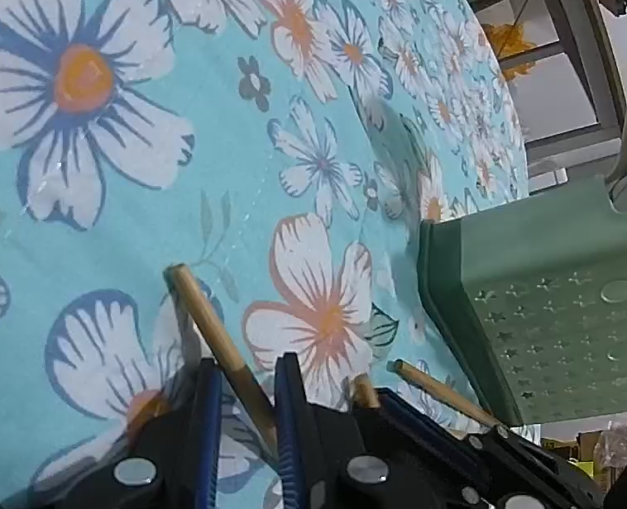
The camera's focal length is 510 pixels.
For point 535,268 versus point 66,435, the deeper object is point 535,268.
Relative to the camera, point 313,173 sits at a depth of 171 millimeters.
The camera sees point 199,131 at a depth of 125 millimeters.
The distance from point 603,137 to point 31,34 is 1057 millimeters.
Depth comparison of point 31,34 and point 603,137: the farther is point 603,137.
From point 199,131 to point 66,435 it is 80 millimeters.
